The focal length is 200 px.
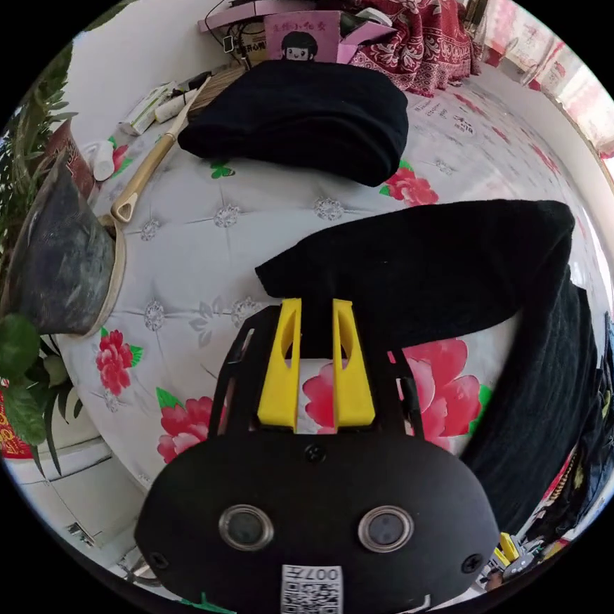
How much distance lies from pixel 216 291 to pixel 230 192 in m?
0.127

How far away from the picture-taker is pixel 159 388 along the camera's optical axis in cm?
16.7

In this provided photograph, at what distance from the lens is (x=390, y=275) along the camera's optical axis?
0.184 m

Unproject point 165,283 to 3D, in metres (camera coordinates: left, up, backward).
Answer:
(0.160, 0.025, -0.190)

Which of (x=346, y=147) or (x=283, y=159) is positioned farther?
(x=283, y=159)

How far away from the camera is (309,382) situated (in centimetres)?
16.9

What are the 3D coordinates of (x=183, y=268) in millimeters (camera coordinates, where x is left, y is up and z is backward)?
(137, 42, -192)

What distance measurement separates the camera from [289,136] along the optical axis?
0.176 metres

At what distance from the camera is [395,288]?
183mm

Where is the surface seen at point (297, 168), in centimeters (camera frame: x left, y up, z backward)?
(1.5, 17.7, -21.5)

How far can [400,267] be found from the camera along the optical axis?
18.4 cm

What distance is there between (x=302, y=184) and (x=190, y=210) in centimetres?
14.4

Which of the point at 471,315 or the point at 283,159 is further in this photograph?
the point at 283,159

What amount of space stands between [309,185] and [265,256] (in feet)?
0.344

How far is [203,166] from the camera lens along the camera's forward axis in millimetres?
222

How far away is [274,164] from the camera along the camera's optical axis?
0.217 m

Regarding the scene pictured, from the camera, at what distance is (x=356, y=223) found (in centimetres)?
19.0

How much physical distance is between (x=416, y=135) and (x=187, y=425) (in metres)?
0.548

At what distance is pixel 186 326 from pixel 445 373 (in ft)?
0.884

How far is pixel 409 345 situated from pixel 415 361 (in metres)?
0.017
